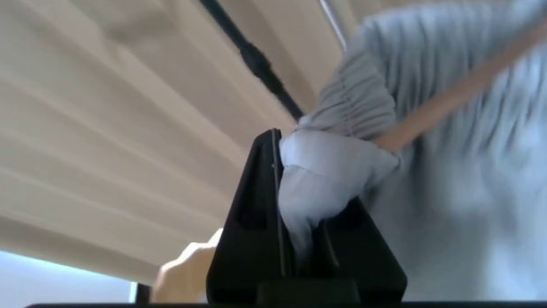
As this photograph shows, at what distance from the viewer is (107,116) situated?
0.691 meters

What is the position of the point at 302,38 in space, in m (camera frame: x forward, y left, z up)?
(0.633, -0.065, 0.254)

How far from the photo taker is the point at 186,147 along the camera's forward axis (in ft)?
2.666

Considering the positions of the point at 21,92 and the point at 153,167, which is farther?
the point at 153,167

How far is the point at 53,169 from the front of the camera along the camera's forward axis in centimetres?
78.0

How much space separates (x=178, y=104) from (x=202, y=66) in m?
0.125

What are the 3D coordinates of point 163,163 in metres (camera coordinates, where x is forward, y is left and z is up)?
(0.844, 0.324, -0.028)

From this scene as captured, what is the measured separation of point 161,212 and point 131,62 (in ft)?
1.927

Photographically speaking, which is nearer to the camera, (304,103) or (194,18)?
(194,18)

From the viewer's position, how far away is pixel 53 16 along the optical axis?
50.1 cm

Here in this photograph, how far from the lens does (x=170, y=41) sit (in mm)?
569

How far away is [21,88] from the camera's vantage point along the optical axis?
0.597 meters

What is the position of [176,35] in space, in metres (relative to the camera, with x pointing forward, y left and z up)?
(0.558, 0.191, 0.234)

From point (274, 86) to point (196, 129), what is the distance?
13.72 inches

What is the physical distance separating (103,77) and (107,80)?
0.035 ft

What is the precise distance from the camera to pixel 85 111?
667mm

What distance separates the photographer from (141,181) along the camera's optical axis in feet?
2.876

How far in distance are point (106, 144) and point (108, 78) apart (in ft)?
0.698

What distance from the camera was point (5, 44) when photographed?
0.534m

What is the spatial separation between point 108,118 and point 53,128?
0.133 meters
